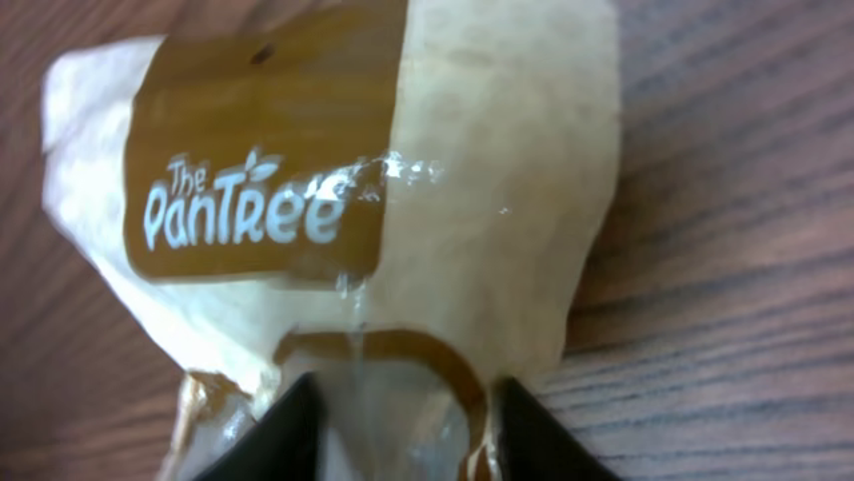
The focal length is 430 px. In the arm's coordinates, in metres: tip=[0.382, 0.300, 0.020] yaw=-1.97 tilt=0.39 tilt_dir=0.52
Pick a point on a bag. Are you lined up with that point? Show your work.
Bag: at (399, 201)
Going straight down, the gripper lands at: (421, 397)
Gap right in the image ≈ 0.001 m
Gap up in the image ≈ 0.045 m
Image right, in the arm's axes = (cos(yaw), sin(yaw)) = (cos(-1.97), sin(-1.97)) = (-0.389, -0.921)
Image up, in the arm's axes = (-sin(yaw), cos(yaw)) = (0.921, -0.389)
Move = gap right · image right + gap up · image up = 0.001 · (-0.389, -0.921) + 0.045 · (0.921, -0.389) = (0.041, -0.018) m
New position = tip + move = (0.382, 0.300) + (0.041, -0.018) = (0.423, 0.282) m
Length of the move = √(0.041² + (-0.018)²) = 0.045 m
Lined up (within 0.02 m)? 0.045 ≥ 0.02, so no
